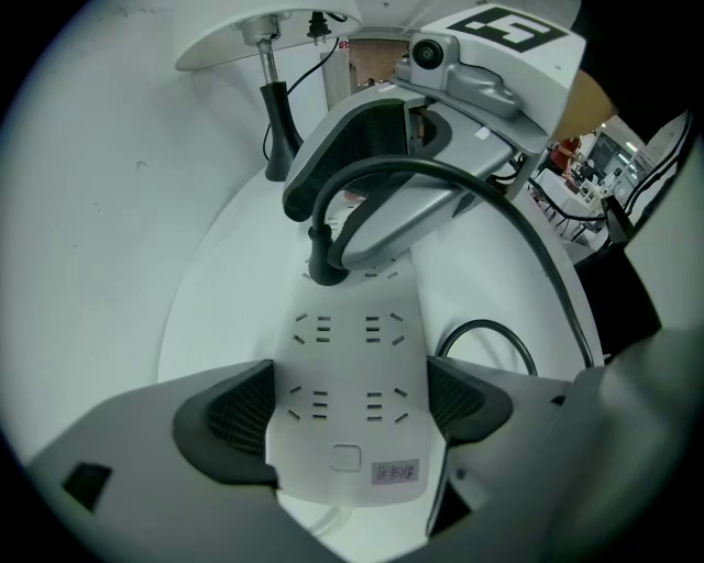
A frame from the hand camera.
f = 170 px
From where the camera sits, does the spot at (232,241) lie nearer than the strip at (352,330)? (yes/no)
No
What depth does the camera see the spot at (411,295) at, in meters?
It's roughly 0.106 meters from the lens.
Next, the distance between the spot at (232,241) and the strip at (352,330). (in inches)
That's roughly 6.9 inches.
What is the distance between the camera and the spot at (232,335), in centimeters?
Estimated at 12.0 centimeters.
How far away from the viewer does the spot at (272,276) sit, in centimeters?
I'd estimate 14.3 centimeters.
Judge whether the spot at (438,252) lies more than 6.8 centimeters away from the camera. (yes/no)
Yes
